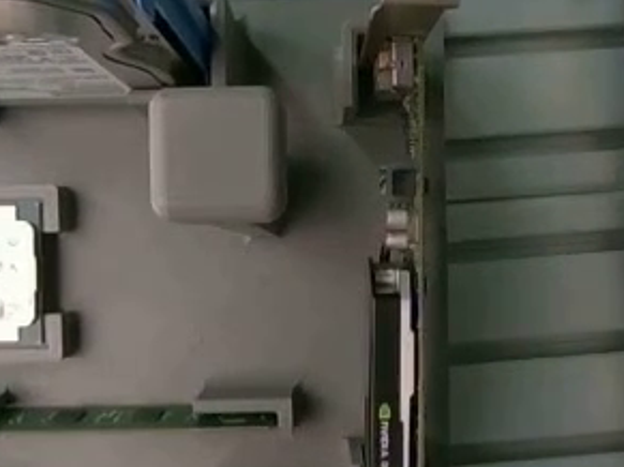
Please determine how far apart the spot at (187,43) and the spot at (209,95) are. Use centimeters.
Just about 8.2 cm.

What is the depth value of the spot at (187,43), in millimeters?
Roughly 260 mm from the viewpoint.

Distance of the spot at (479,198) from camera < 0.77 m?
Yes

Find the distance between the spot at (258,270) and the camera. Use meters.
0.323 m or so.

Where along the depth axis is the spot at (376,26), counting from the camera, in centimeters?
The spot at (376,26) sits about 22.5 cm away.

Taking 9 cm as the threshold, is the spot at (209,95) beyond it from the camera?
Yes

